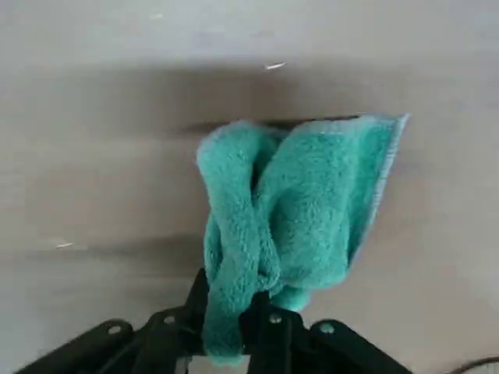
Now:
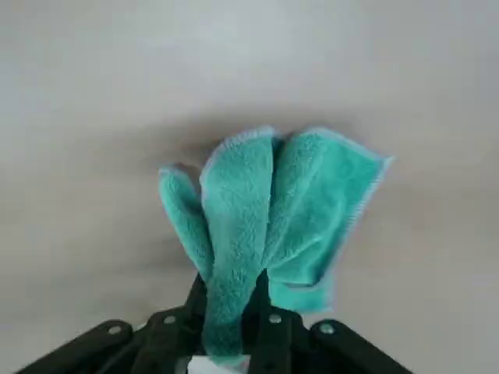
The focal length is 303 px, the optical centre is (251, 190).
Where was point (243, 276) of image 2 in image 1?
moved
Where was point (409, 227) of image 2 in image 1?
[53, 237]
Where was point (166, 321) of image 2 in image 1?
on the gripper
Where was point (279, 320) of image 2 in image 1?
on the gripper
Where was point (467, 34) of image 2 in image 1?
out of view
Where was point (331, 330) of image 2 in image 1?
on the gripper
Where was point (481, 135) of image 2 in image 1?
[121, 125]
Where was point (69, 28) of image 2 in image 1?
out of view
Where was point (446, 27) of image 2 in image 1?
out of view
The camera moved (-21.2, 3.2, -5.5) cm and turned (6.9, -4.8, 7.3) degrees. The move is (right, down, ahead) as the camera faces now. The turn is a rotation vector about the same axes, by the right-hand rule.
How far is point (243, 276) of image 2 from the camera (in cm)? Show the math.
Same point in image 1: it moved, so can't triangulate
Depth by eye: about 12.1 cm
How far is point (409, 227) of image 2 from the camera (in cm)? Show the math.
Same point in image 1: (53, 237)
Lens distortion: small
Without the rotation = (53, 237) rotated by (-6.9, 4.8, -7.3) degrees = (92, 295)
Disparity in x = 92 - 409 = -317 px
Pixels from centre = 92 - 251 = -159 px
Depth = (focal length * move right - pixels from centre * move ahead) / disparity = (303 * (-21.2) - (-159) * (-5.5)) / (-317) = (-6423.6 - 874.5) / (-317) = -7298.1 / (-317) = 23.0 cm
